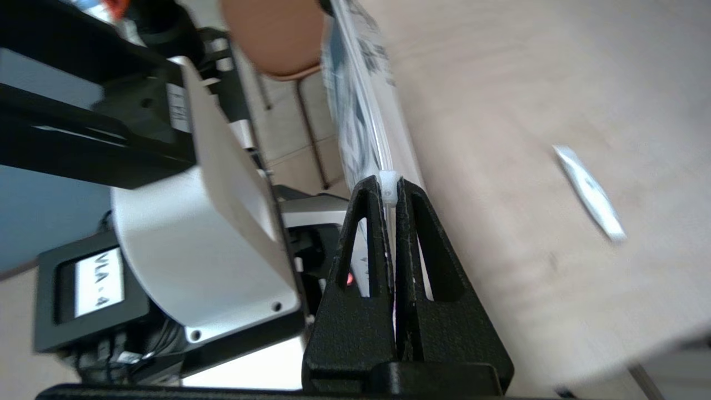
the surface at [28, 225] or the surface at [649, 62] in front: surface at [649, 62]
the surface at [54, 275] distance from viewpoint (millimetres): 418
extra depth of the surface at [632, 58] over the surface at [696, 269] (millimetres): 73
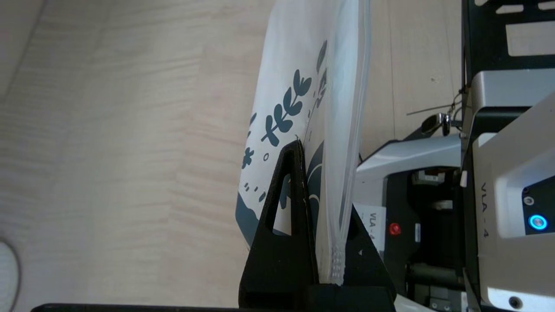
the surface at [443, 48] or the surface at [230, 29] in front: surface at [230, 29]
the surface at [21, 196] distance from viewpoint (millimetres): 261
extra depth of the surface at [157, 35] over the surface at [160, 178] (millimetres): 49
